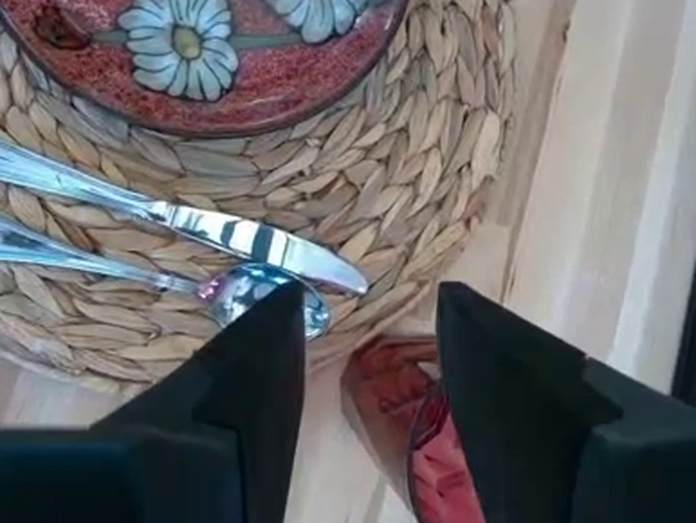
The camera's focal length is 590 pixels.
<question>With the silver knife near <143, 206> as the goal, is the required motion of the small red cup near <397, 410> to the left or to the right in the image?</question>
<answer>left</answer>
<question>Will moving the gripper forward by 10 cm overshoot the silver knife near <143, 206> at the fingertips? True or false?</question>
<answer>false</answer>
<question>To get to the silver knife near <143, 206>, does the small red cup near <397, 410> need to travel up or down in the frame?</question>
<answer>up</answer>
